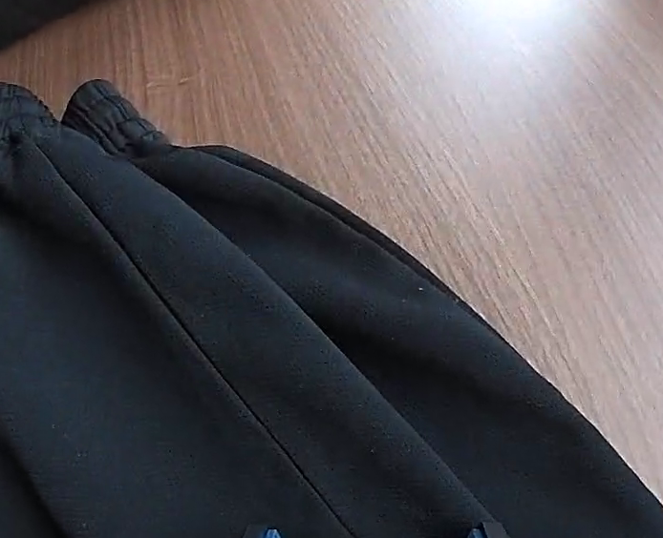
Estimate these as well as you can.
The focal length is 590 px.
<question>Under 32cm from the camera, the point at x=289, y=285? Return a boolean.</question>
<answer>True</answer>
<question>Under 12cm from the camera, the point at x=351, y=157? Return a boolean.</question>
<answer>False</answer>
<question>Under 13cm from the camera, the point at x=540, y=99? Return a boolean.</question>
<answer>False</answer>
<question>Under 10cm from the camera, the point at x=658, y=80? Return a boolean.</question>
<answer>False</answer>
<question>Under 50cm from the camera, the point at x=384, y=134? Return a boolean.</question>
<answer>True</answer>
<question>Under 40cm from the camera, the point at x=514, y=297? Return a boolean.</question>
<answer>True</answer>
